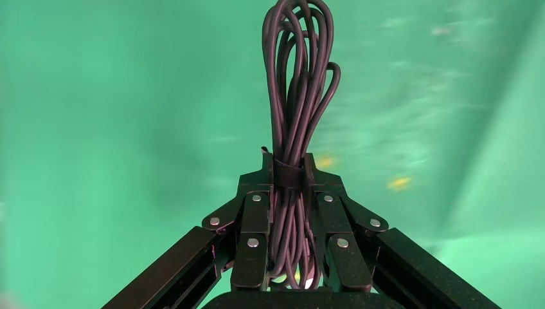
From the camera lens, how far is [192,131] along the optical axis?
0.262 m

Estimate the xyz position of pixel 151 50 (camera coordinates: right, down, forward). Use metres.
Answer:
(-0.108, -0.096, 0.247)

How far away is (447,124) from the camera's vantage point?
8.83 inches

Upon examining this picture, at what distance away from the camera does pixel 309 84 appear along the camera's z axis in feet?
0.478

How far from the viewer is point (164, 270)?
86mm

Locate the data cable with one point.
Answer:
(296, 116)

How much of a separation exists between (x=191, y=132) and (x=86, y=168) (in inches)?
4.88

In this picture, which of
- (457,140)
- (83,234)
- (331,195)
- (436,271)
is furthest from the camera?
(83,234)

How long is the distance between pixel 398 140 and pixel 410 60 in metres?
0.064

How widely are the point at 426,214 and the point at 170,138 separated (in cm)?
24.5

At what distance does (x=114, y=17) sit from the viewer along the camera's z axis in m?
0.244

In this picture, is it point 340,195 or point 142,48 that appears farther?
point 142,48

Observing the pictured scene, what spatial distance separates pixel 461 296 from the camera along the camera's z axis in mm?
76

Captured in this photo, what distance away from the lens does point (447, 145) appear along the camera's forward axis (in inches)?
9.00

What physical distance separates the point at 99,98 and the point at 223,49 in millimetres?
131

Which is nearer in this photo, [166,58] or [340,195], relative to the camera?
[340,195]

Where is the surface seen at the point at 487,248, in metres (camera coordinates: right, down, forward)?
(0.187, 0.079, 0.242)

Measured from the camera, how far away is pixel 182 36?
24.1 cm
